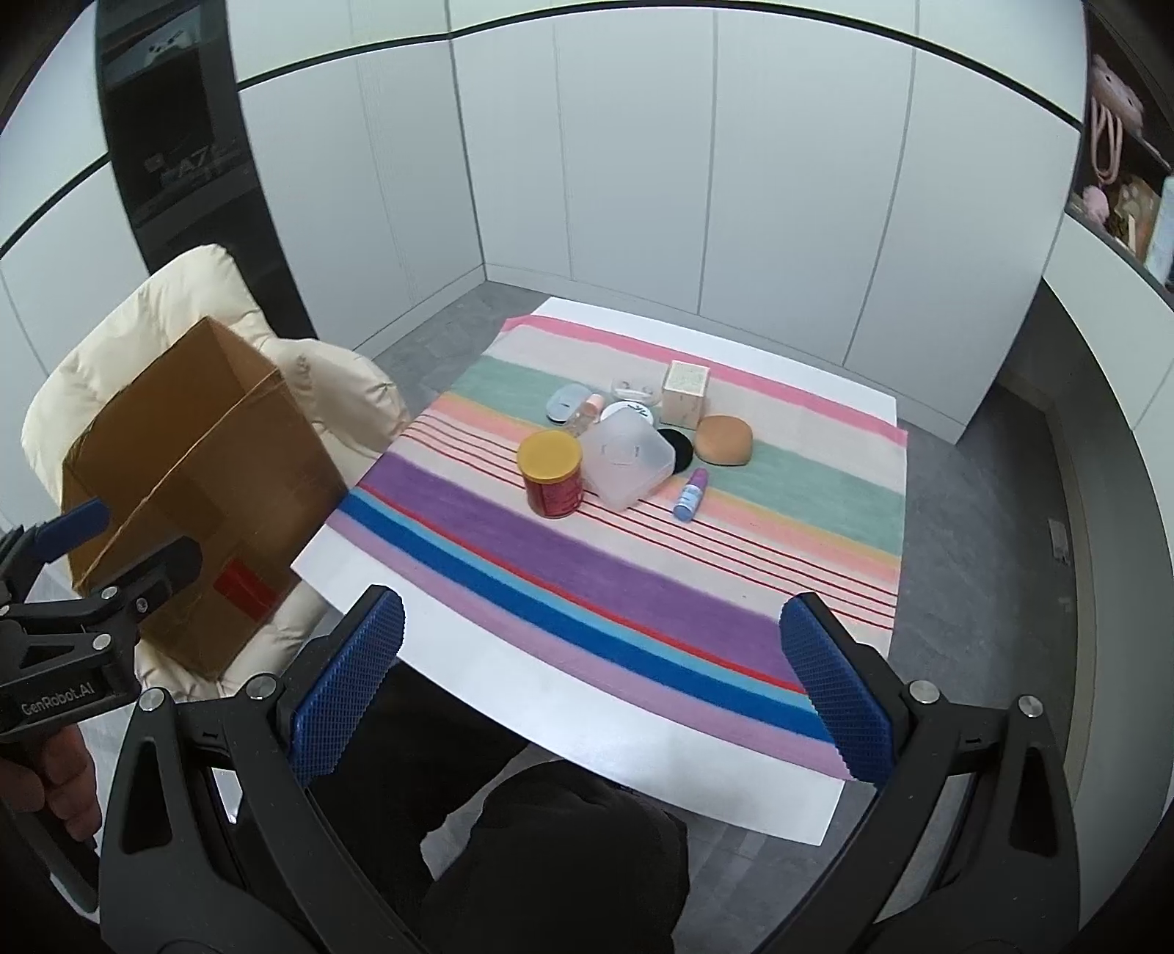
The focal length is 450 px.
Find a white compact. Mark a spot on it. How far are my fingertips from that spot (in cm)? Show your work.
Where the fingertips would meet: pixel (592, 586), depth ≈ 12.9 cm
White compact: pixel (629, 459), depth ≈ 41.4 cm
Ahead = object depth − fingertip depth = 41.4 − 12.9 = 28.5 cm
Right of the fingertips ≈ 3.6 cm
Down from the fingertips ≈ -3.9 cm
Distance = √(ahead² + right² + down²) = √(28.5² + 3.6² + (-3.9)²) = 29.0 cm
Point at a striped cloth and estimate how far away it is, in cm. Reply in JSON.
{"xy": [658, 610], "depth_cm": 35.1}
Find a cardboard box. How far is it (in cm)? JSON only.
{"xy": [210, 452], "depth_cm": 27.8}
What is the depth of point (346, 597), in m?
0.36
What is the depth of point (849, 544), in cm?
37.6
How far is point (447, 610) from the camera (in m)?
0.36
